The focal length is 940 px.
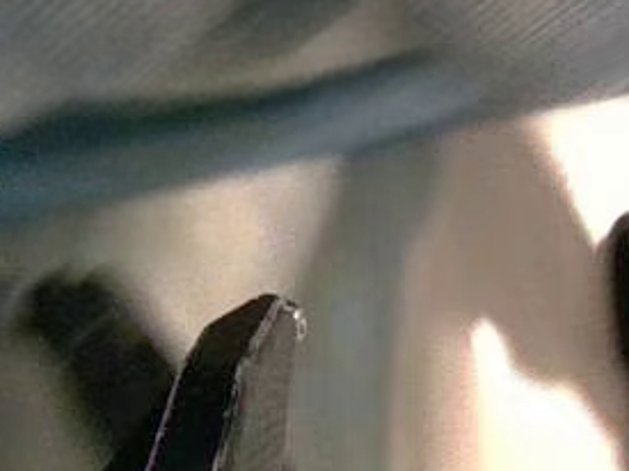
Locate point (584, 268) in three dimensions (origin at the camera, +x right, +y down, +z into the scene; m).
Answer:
(0.190, 0.023, 0.640)

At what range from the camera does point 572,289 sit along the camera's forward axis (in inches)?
25.07

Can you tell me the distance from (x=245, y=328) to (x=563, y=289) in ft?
1.870

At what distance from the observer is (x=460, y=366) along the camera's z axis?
62.6 centimetres

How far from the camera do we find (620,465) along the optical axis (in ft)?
2.019

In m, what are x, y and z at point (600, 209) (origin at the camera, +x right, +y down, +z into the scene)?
(0.204, -0.019, 0.648)

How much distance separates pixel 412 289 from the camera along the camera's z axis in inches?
24.99

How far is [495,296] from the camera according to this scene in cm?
63.5

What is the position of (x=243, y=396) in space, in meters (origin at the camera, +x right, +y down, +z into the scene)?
(-0.006, 0.014, 0.085)

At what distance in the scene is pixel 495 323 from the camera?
63.2 cm

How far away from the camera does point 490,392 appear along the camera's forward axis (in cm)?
62.4

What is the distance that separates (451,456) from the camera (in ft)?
2.018

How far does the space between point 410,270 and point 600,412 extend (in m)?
0.163

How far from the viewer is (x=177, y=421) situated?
0.083m
